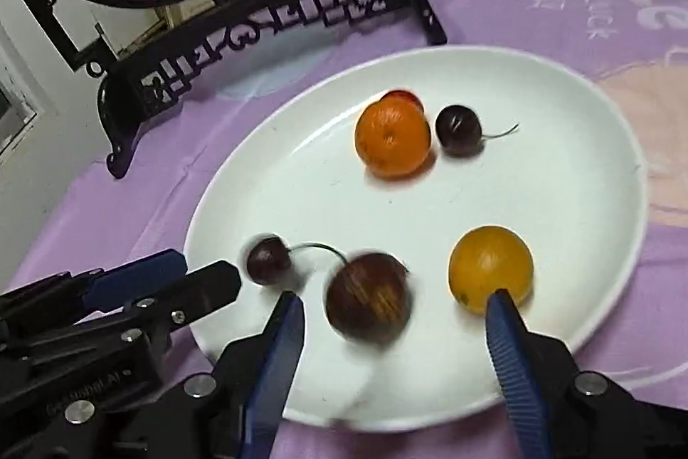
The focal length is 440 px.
For the small orange @ (394, 134), is its width over 2 centimetres? True or false?
=> True.
How far does the dark brown fruit @ (366, 295) lie from the point of view of this shot?
=> Roughly 17.2 centimetres from the viewpoint.
Quick check: the dark brown fruit @ (366, 295) wider than 1 centimetre? True or false?
=> True.
